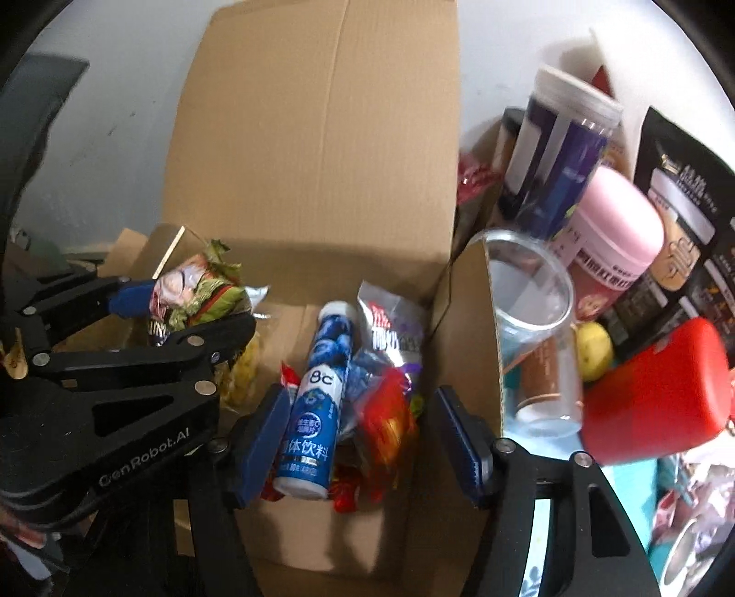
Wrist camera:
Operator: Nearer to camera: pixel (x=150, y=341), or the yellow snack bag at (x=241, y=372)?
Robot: pixel (x=150, y=341)
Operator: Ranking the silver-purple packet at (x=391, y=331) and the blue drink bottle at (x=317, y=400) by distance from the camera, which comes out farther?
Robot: the silver-purple packet
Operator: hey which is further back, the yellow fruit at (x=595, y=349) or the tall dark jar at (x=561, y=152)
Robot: the yellow fruit
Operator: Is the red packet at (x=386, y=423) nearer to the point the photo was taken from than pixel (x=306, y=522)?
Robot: yes
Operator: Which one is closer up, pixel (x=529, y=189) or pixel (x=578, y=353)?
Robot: pixel (x=529, y=189)
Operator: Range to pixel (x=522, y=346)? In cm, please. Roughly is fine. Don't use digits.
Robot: sixteen centimetres
